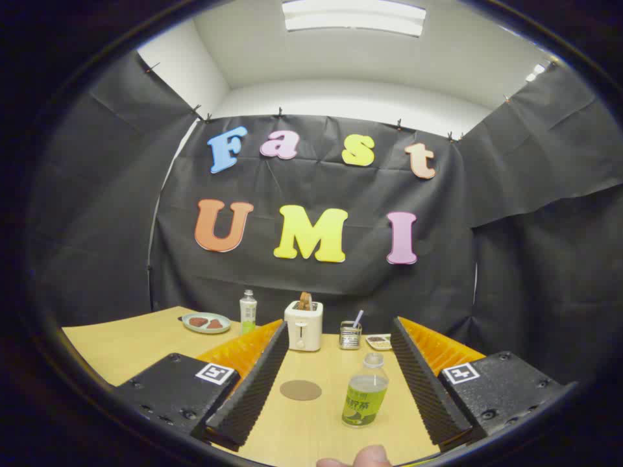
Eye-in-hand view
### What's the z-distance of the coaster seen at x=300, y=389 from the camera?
352 mm

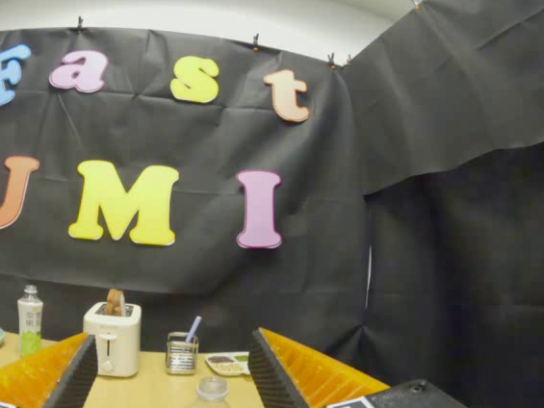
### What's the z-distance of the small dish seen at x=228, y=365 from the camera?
674 mm

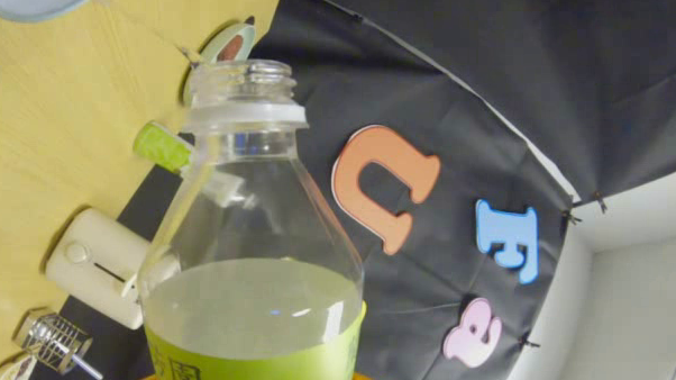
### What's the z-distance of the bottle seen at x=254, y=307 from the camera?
77 mm

